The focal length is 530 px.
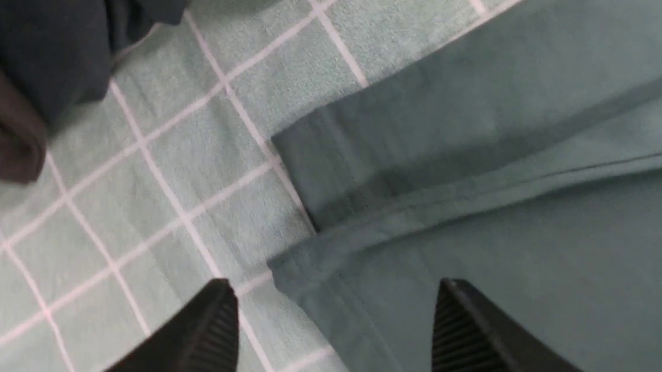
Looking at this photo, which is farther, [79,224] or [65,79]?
[79,224]

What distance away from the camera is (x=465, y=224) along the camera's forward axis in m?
0.192

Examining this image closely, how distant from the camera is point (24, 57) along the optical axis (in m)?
0.192

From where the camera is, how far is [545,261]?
0.604 ft

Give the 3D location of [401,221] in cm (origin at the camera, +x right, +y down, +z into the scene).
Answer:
(2.6, 1.3, 19.7)

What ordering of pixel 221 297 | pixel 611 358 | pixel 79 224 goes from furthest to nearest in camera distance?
pixel 79 224, pixel 611 358, pixel 221 297

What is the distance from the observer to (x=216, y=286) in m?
0.108

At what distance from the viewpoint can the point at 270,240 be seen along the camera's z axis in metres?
0.216

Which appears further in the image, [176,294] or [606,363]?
[176,294]

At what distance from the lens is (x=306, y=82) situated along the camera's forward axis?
0.675 feet

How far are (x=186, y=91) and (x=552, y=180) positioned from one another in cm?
14.6

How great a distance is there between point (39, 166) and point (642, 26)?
22.6 cm

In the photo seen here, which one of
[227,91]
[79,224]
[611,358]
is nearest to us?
[611,358]

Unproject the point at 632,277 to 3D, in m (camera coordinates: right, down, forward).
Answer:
(0.099, 0.030, 0.177)

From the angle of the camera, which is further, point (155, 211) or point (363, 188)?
point (155, 211)

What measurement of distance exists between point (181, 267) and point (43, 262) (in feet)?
0.247

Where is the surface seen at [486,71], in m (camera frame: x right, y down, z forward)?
(0.053, -0.039, 0.181)

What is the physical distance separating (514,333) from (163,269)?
0.176 m

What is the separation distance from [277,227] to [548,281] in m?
0.102

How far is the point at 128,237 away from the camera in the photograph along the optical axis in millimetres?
236

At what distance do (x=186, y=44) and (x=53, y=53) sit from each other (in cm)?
5.1

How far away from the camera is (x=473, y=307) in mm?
99

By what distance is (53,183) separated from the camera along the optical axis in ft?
0.806
